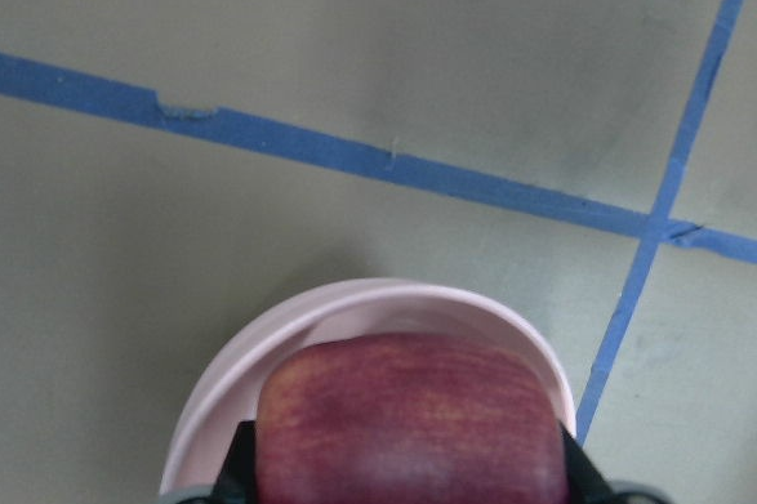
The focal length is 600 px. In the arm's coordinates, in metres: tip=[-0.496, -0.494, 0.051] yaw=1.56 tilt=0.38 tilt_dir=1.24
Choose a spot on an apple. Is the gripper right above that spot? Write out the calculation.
Apple: at (412, 481)
Going straight down, the gripper lands at: (398, 450)
Gap right in the image ≈ -0.013 m (measured in the arm's xy plane; from this camera angle, the point appears right of the landing spot)
Gap up in the image ≈ 0.016 m (measured in the arm's xy plane; from this camera angle, the point appears below the landing spot)
Image right, in the arm's axes = (cos(yaw), sin(yaw)) = (cos(1.56), sin(1.56)) = (0.011, 1.000)
Image up, in the arm's axes = (-sin(yaw), cos(yaw)) = (-1.000, 0.011)
Move = gap right × image right + gap up × image up = -0.013 × (0.011, 1.000) + 0.016 × (-1.000, 0.011) = (-0.016, -0.013) m
Goal = tip + move = (-0.496, -0.494) + (-0.016, -0.013) = (-0.512, -0.507) m
Length of the move = √((-0.016)² + (-0.013)²) = 0.021 m
Lined up (within 0.02 m)? 0.021 ≥ 0.02, so no
